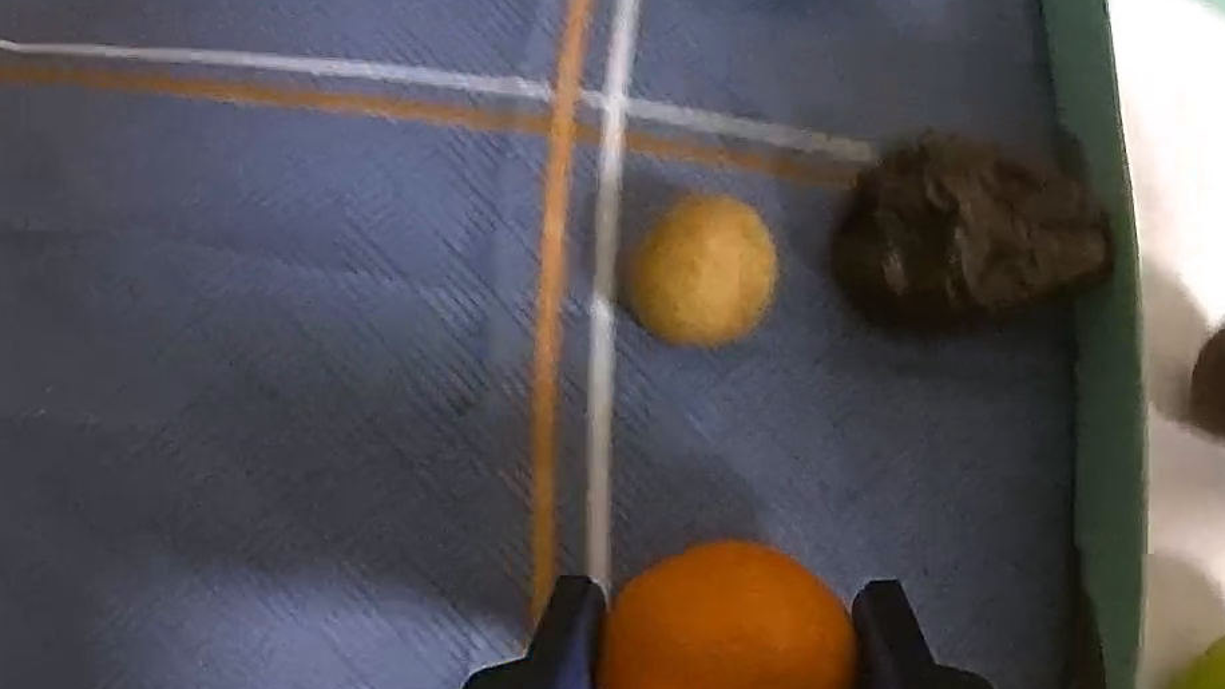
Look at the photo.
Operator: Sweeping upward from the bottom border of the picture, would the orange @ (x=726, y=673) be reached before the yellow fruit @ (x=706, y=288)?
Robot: Yes
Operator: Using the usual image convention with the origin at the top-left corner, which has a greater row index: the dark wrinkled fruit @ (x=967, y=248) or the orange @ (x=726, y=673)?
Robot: The orange
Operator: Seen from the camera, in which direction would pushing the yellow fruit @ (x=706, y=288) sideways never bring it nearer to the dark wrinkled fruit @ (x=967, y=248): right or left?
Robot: Left
